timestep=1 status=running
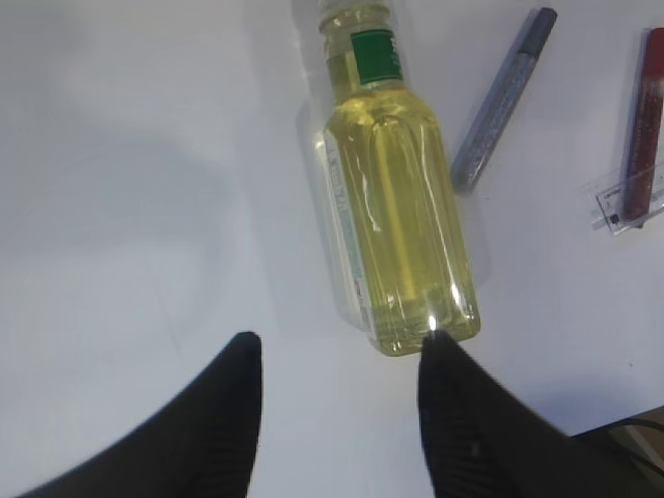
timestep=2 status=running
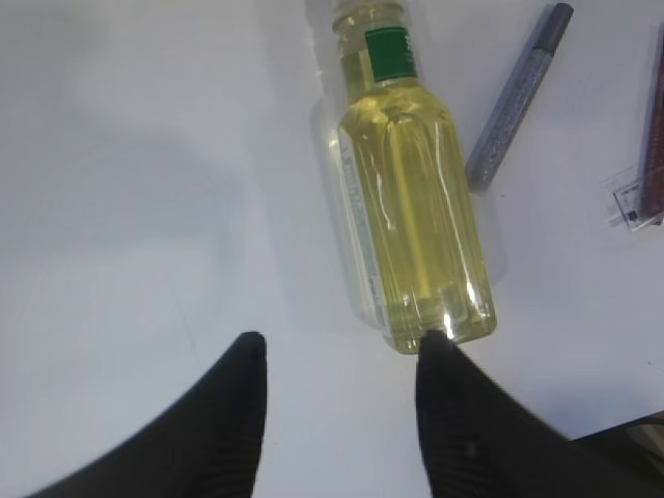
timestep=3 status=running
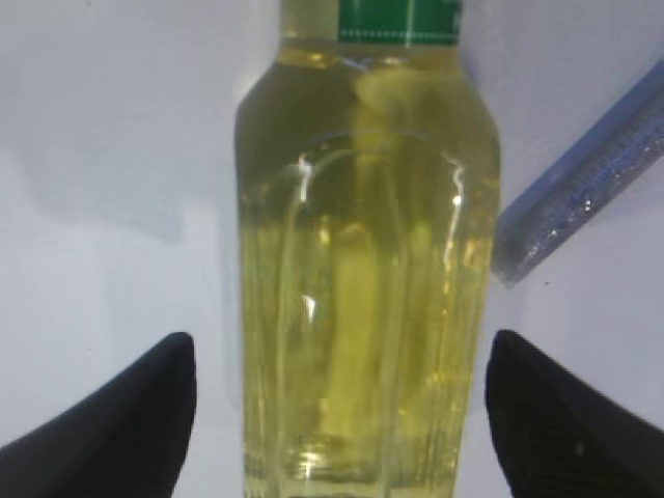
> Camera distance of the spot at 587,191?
159 mm.
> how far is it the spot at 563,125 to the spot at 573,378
92 mm.
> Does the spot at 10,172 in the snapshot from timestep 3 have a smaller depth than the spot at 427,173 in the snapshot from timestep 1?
Yes.
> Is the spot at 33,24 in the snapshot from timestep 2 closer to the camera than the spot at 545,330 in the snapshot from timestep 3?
No.
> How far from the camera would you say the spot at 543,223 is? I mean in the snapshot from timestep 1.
337 mm.
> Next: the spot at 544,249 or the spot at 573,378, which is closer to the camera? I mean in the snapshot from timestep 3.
The spot at 573,378.
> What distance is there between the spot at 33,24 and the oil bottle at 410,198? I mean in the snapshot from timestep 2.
246 mm.
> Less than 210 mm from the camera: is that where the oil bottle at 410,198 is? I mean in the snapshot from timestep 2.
No.
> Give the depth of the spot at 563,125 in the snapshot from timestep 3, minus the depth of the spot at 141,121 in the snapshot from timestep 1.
-150 mm.
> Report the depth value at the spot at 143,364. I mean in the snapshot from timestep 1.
310 mm.
